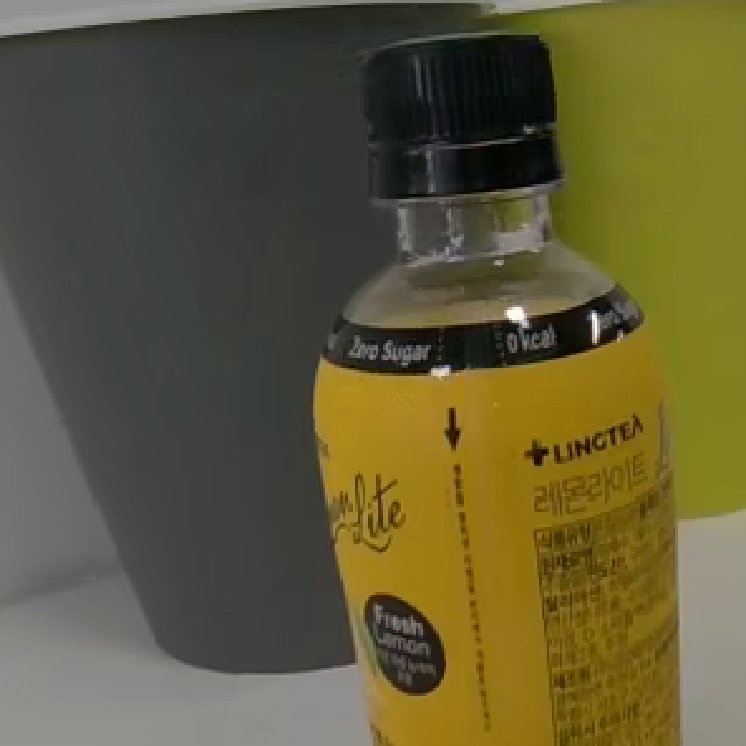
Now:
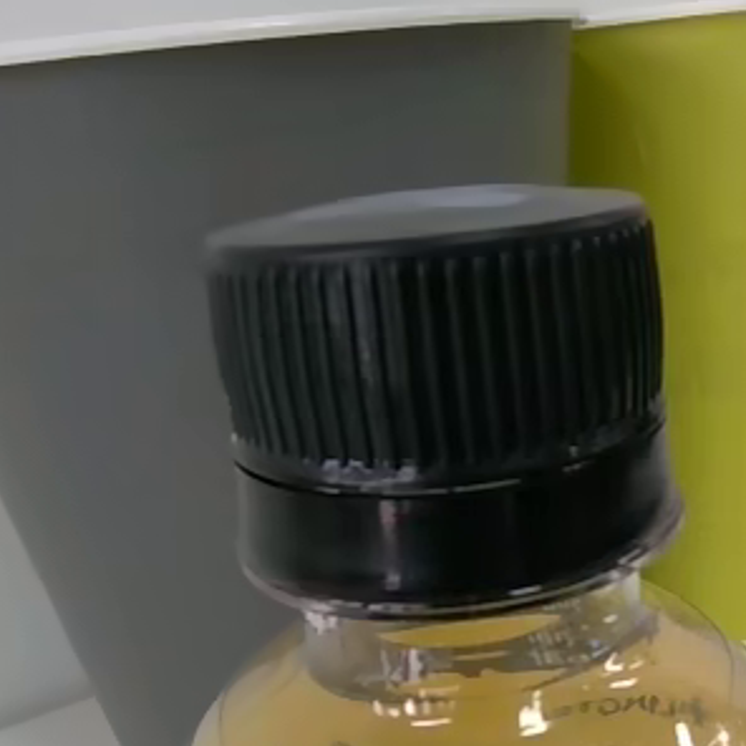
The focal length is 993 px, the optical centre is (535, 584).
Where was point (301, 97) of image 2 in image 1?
[278, 52]
